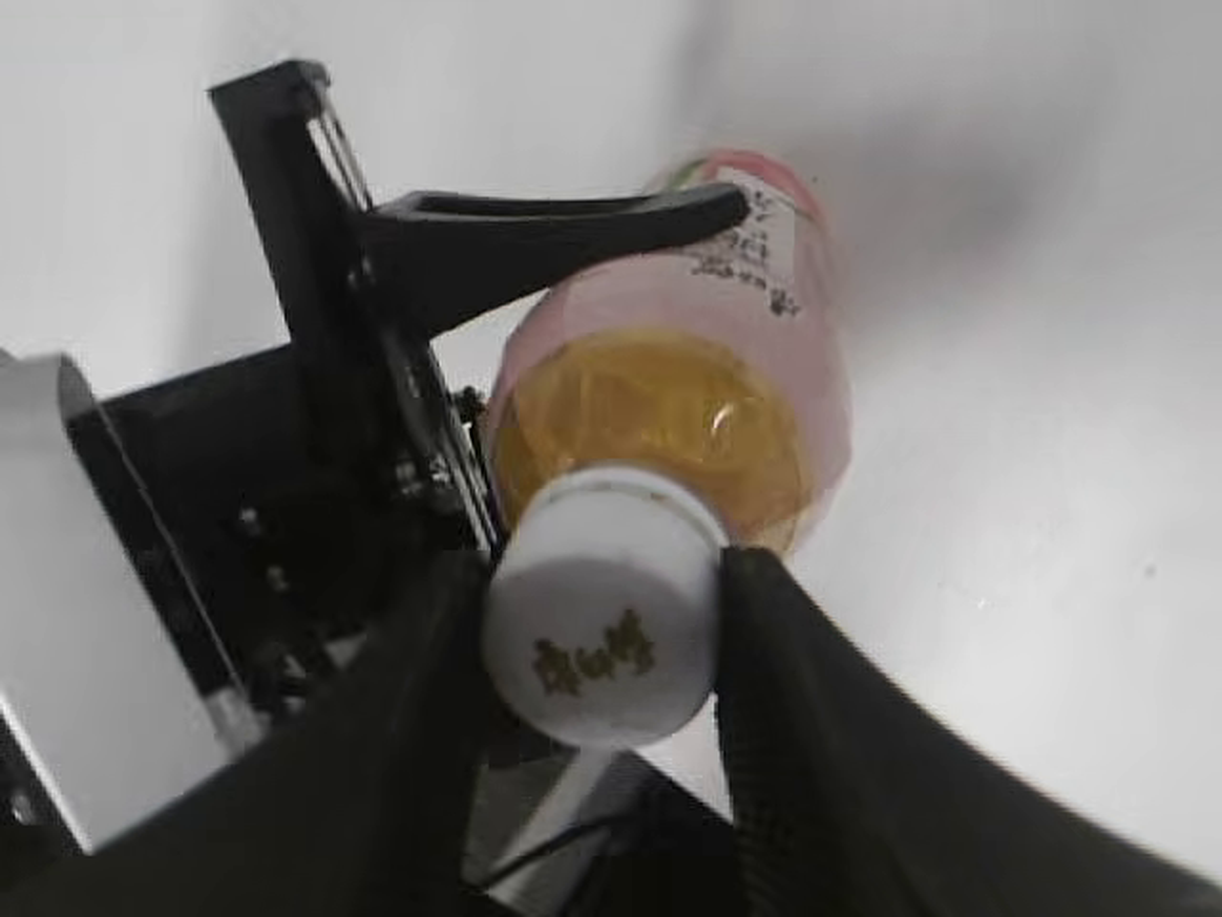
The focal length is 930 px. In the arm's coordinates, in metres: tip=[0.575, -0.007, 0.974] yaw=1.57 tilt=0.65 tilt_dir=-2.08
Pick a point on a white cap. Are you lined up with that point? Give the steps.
White cap: at (602, 639)
Spot straight below the gripper: (606, 620)
Gap right in the picture ≈ 0.003 m
Gap up in the picture ≈ 0.000 m
Picture right, in the arm's axes = (cos(yaw), sin(yaw)) = (cos(1.57), sin(1.57)) = (0.001, 1.000)
Picture up, in the arm's axes = (-sin(yaw), cos(yaw)) = (-1.000, 0.001)
Move = gap right · picture right + gap up · picture up = 0.003 · (0.001, 1.000) + 0.000 · (-1.000, 0.001) = (0.000, 0.003) m
Goal = tip + move = (0.575, -0.007) + (0.000, 0.003) = (0.575, -0.004) m
Distance to move = √(0.000² + 0.003²) = 0.003 m
Lined up (within 0.02 m)? 0.003 < 0.02, so yes
